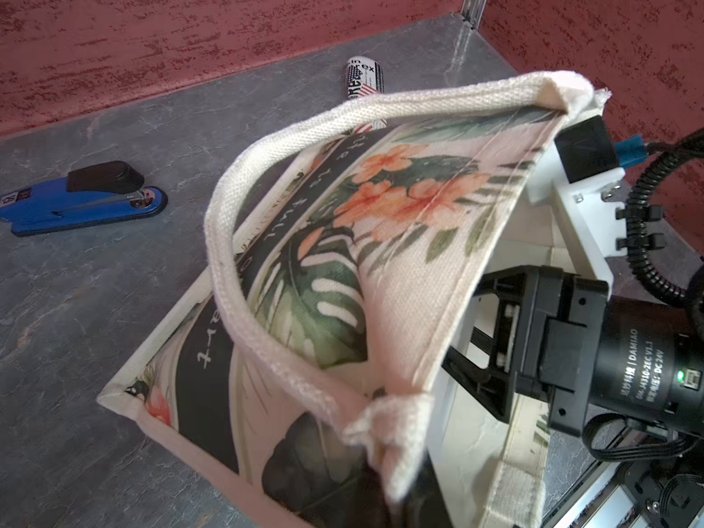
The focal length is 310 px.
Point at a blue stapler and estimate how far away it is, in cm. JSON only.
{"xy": [100, 193], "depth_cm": 34.4}
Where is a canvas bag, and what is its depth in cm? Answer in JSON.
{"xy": [412, 227], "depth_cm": 11.1}
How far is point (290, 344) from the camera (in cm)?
10.6
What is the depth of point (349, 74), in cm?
48.1
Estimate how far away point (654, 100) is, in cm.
49.9
